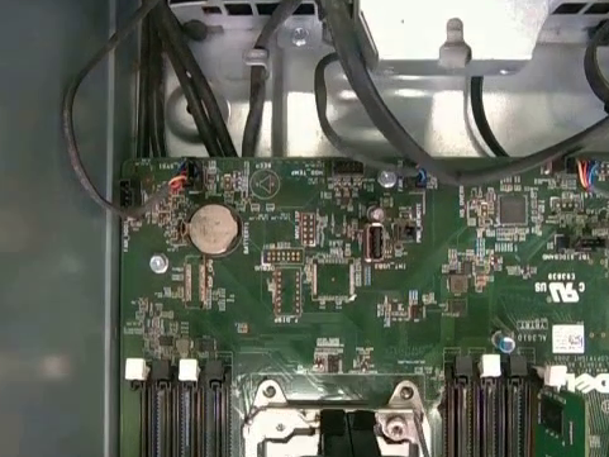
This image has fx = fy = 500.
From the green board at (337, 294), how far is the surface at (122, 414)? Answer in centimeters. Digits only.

10.1

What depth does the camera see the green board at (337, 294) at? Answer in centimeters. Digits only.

20.6

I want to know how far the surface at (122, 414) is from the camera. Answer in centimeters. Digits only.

20.6

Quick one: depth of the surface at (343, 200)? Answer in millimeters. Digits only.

208

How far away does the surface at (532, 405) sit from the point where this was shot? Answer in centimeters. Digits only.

19.3

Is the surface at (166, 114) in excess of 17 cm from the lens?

Yes.

